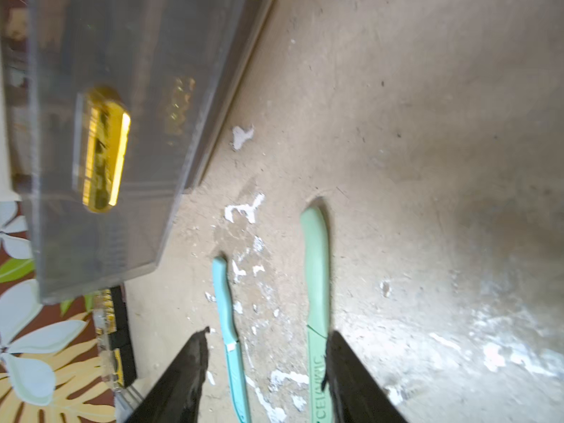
1. If this camera image were flipped horizontally once, which side of the mint green fruit knife at (313, 223) would the light blue knife at (225, 308) be on: left or right? Answer in JSON.
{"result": "right"}
2. After turning the image 90 degrees counterclockwise, is the mint green fruit knife at (313, 223) above or below the light blue knife at (225, 308)? Answer in JSON.
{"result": "above"}
